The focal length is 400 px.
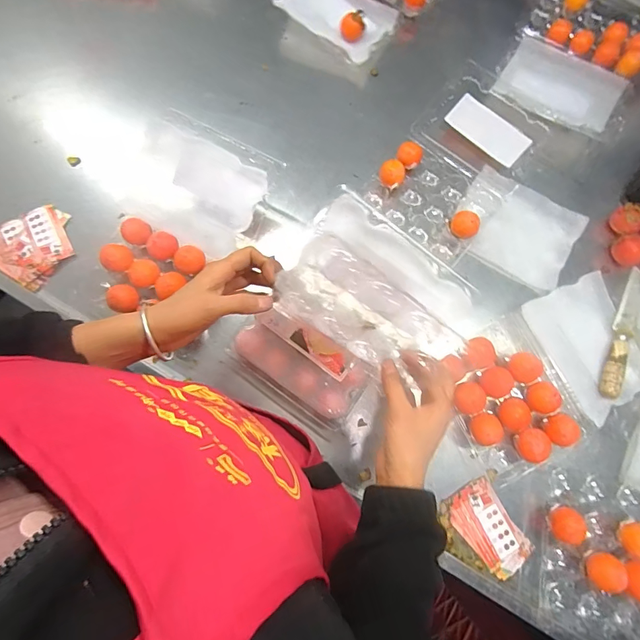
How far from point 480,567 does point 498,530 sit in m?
0.052

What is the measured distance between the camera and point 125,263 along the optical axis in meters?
0.592

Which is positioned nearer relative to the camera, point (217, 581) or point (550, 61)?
point (217, 581)

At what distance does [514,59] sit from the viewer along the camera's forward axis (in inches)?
27.21

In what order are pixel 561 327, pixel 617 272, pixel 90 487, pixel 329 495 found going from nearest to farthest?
pixel 90 487, pixel 329 495, pixel 561 327, pixel 617 272

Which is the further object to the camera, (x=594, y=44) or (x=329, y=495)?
(x=594, y=44)

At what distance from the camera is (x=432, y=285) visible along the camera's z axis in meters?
0.457

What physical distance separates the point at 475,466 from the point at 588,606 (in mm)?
212

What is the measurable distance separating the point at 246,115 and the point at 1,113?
0.417 meters

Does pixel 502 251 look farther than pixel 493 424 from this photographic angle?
Yes

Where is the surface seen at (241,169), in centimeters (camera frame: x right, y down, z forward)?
(-11.3, -21.9, 57.9)

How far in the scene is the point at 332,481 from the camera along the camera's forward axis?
50.1 centimetres

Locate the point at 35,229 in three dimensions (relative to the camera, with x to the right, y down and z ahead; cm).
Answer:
(-43.6, -14.0, 63.3)

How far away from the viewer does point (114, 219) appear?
0.643 m

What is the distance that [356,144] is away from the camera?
0.681 m

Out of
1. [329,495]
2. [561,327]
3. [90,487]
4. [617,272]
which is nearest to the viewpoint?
[90,487]

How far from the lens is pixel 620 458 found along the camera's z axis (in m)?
0.548

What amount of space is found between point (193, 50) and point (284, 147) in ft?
0.804

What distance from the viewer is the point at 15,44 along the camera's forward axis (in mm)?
719

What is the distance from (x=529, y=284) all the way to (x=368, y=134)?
0.370 meters

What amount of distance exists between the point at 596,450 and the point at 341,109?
68.3 cm

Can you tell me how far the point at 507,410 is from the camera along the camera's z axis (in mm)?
543

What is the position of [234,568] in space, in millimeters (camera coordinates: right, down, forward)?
(-41, 119, 197)
